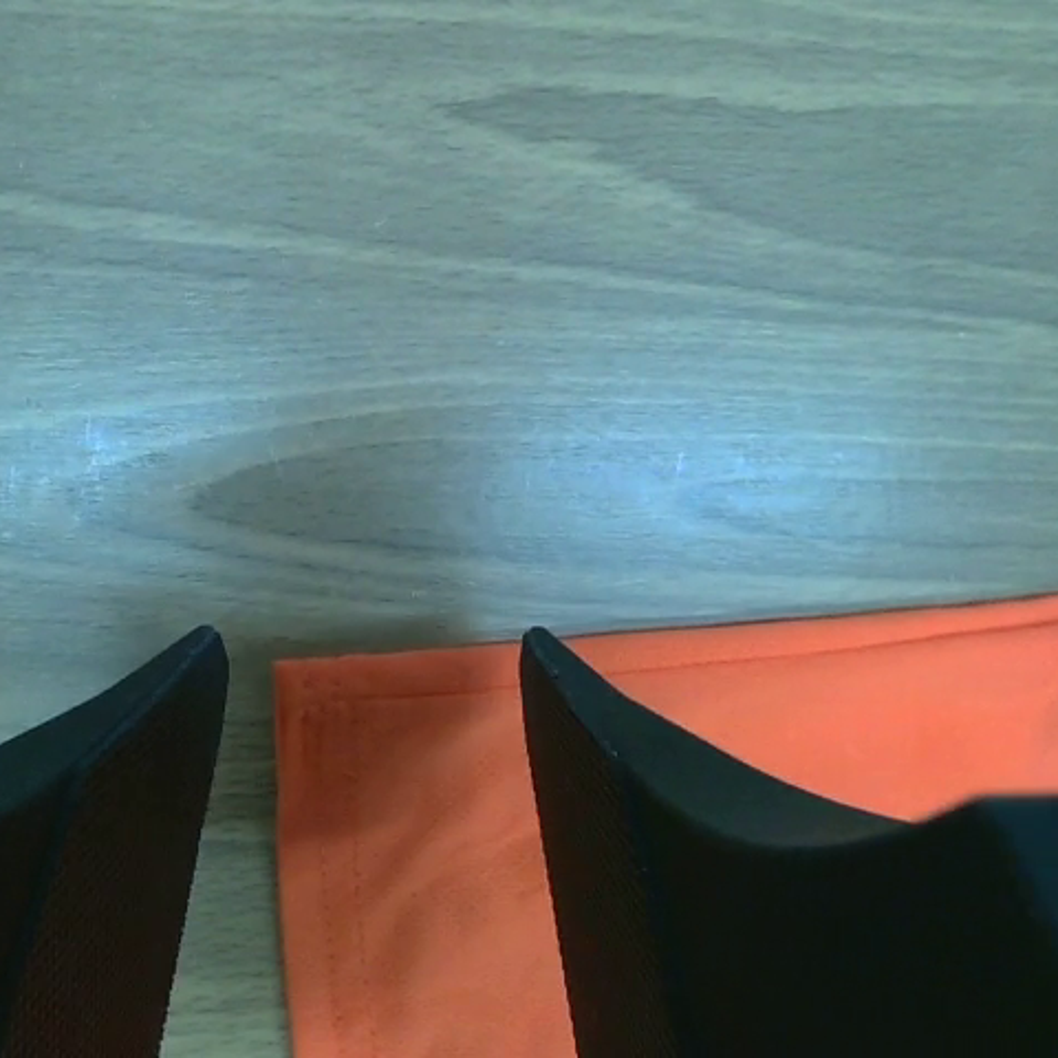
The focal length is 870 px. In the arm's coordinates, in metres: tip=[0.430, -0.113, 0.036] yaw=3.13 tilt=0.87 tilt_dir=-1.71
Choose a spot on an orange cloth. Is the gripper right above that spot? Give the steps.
Orange cloth: pixel (895, 715)
Spot straight below the gripper: (358, 636)
Offset right in the picture ≈ 0.115 m
Offset up in the picture ≈ -0.019 m
Picture right, in the arm's axes = (cos(yaw), sin(yaw)) = (cos(3.13), sin(3.13)) = (-1.000, 0.012)
Picture up, in the arm's axes = (-sin(yaw), cos(yaw)) = (-0.012, -1.000)
Move = offset right · picture right + offset up · picture up = 0.115 · (-1.000, 0.012) + (-0.019) · (-0.012, -1.000) = (-0.115, 0.020) m
Target = tip + move = (0.430, -0.113) + (-0.115, 0.020) = (0.315, -0.093) m
Length of the move = √((-0.115)² + 0.020²) = 0.117 m
Lined up (within 0.02 m)? 0.117 ≥ 0.02, so no
